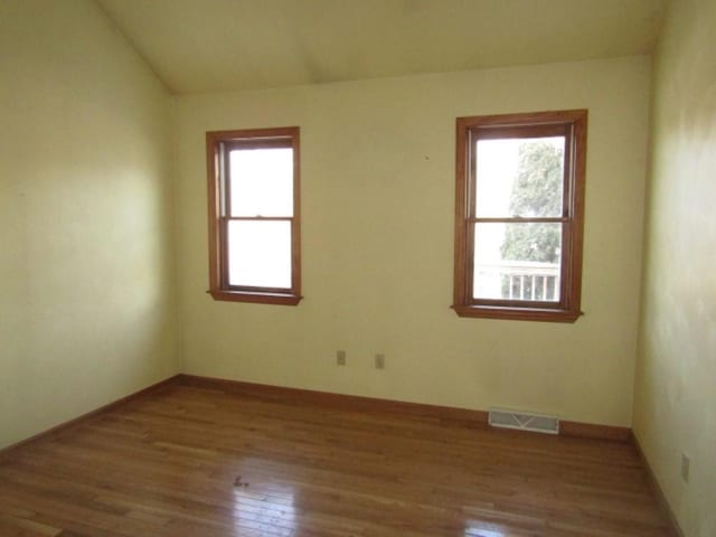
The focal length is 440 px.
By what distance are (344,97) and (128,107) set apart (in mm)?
1711

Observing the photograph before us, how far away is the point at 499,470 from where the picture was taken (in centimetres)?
266

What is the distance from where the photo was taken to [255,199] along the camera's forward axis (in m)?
3.90

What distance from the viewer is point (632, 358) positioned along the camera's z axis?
119 inches

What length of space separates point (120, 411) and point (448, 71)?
11.8 feet

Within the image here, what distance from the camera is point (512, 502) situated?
233 cm

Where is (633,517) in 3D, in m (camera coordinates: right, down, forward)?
(1.37, 1.24, 2.21)

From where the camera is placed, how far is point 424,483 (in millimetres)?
2500

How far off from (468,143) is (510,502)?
2.34 meters

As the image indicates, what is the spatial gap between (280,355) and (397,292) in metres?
1.18

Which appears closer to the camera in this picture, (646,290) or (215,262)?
(646,290)

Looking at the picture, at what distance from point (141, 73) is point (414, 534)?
382cm

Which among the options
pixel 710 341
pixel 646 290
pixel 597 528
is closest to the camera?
pixel 710 341

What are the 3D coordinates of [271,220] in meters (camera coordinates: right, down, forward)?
(-0.75, -0.41, 3.82)

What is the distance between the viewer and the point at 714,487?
1.71 metres

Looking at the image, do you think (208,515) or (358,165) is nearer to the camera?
(208,515)

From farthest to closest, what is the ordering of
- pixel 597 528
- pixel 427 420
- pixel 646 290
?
pixel 427 420
pixel 646 290
pixel 597 528

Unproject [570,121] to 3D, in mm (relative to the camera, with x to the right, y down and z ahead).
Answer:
(1454, -1009, 3047)

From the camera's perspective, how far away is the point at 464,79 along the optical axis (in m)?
3.21

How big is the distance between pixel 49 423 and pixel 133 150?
2097 millimetres

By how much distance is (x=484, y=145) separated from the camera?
3287 mm

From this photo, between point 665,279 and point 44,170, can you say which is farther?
point 44,170

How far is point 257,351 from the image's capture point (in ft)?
12.7
